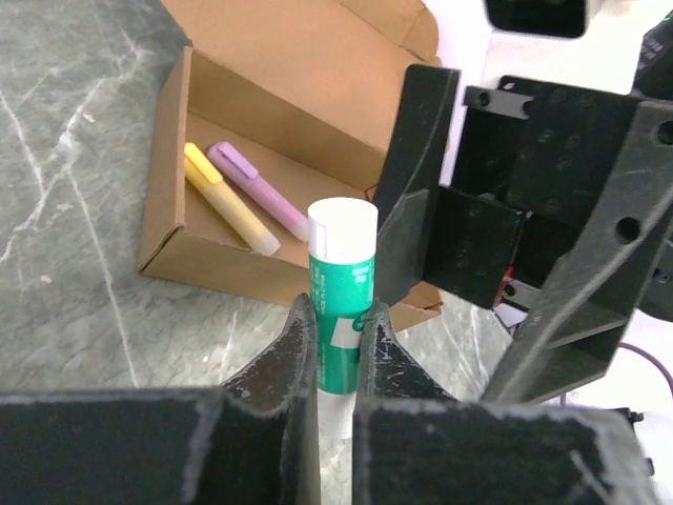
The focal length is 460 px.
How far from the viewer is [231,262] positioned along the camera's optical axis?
319 millimetres

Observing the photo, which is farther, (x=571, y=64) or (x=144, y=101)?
(x=144, y=101)

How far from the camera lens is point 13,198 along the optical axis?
0.292 metres

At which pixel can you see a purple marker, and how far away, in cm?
[259, 193], 41.6 cm

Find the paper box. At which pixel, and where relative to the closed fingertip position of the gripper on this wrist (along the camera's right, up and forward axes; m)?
(272,63), offset (-0.064, 0.198, 0.288)

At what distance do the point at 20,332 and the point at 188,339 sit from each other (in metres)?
0.095

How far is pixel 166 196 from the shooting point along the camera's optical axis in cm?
30.7

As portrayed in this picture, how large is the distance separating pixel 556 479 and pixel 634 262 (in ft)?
0.499

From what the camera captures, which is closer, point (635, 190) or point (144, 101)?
point (635, 190)

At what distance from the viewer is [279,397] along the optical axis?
7.5 cm

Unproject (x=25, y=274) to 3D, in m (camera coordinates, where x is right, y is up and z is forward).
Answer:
(-0.180, -0.013, 0.276)

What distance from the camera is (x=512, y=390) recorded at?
0.429 feet

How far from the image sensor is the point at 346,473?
0.177 ft

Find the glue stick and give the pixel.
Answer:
(341, 284)

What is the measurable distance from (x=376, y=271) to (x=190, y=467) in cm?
14.6

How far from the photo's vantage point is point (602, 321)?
156 millimetres

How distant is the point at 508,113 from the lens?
181 mm

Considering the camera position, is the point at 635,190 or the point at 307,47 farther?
the point at 307,47

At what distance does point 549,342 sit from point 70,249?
0.287 meters

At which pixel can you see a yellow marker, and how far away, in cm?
[229, 214], 38.3 cm

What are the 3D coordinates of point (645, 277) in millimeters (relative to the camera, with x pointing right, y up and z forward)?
(109, -9, 152)
